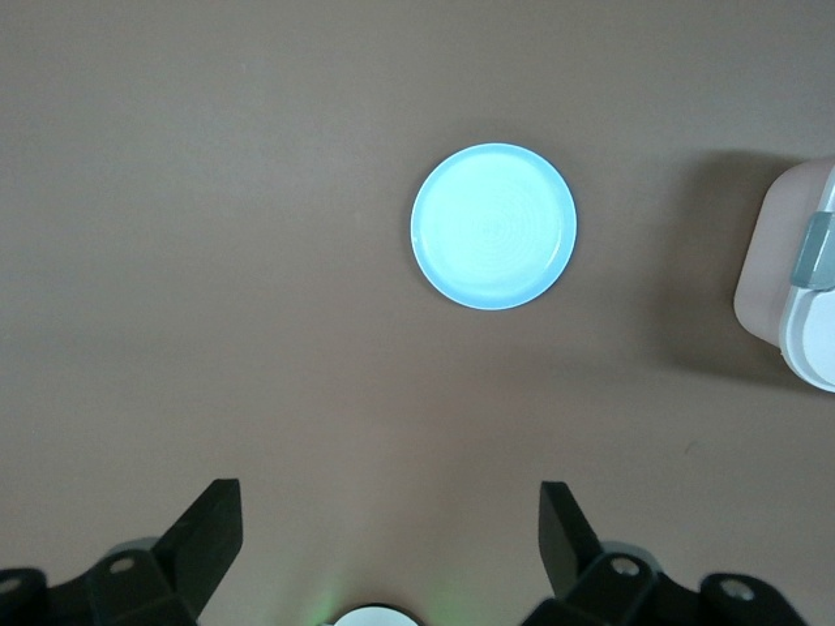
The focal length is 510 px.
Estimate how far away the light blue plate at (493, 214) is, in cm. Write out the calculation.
Actual span ≈ 18.6 cm
Opposite edges: (493, 144), (493, 309)
Span in the image = 309 − 144 = 165 px
Distance = focal length × actual span / span in the image = 510 × 18.6 / 165 = 57.5 cm
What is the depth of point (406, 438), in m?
0.65
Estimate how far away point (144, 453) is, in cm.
67.9
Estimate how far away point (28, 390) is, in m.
0.67
